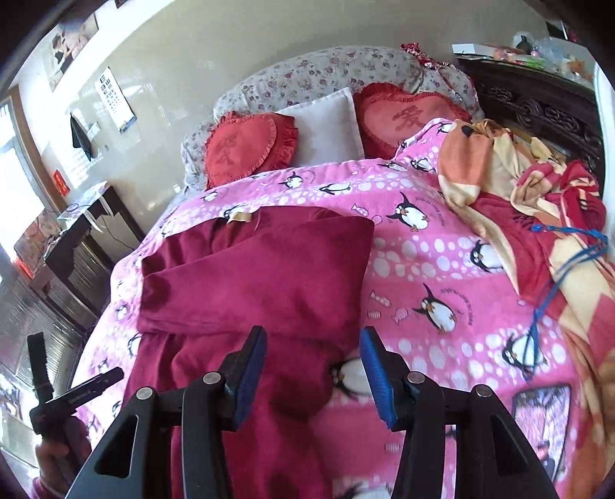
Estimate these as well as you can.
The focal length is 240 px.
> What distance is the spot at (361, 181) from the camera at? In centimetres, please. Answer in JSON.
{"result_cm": 33.5}
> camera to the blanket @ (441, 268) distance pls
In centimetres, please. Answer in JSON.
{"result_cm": 25.9}
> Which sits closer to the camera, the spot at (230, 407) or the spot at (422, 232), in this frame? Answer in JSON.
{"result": "spot at (230, 407)"}
